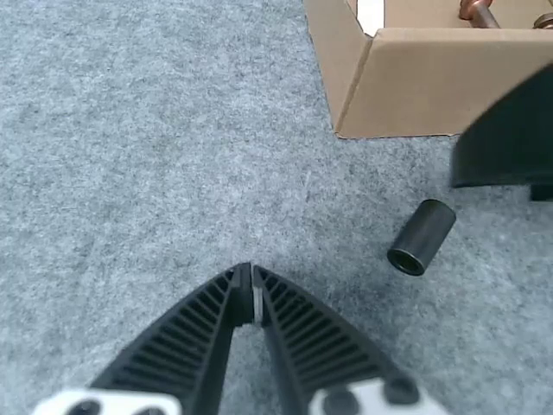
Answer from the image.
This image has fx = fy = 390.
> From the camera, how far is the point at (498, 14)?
27.7 cm
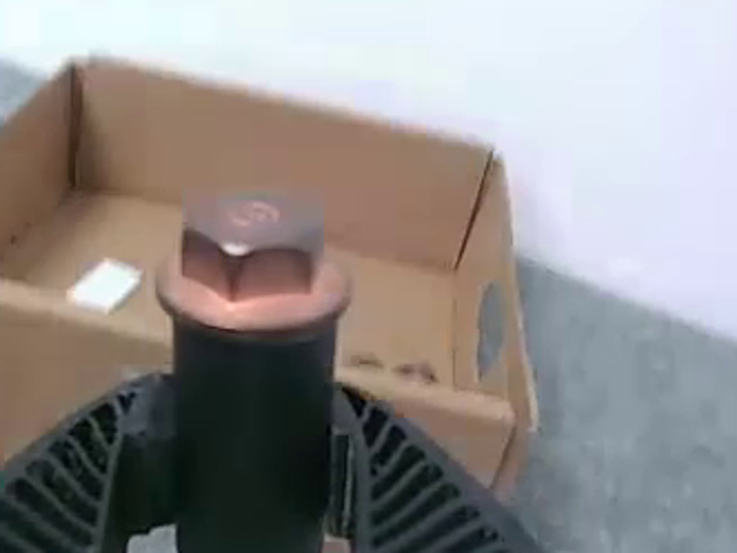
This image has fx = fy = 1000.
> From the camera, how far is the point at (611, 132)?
46.6 cm
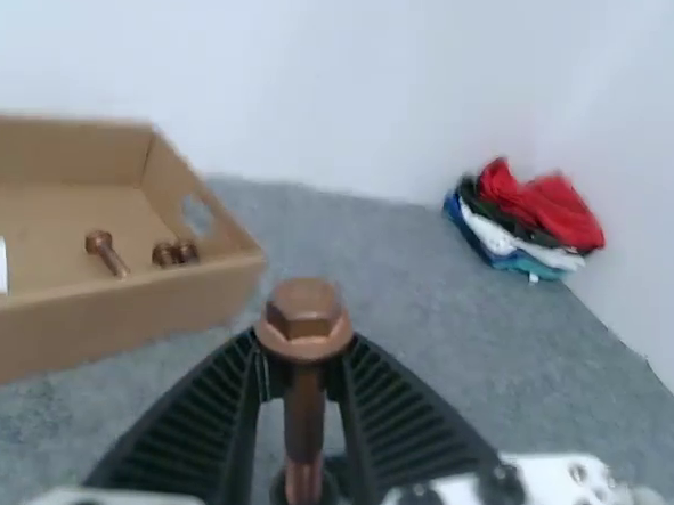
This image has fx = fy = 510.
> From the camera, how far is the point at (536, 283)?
72.8 cm
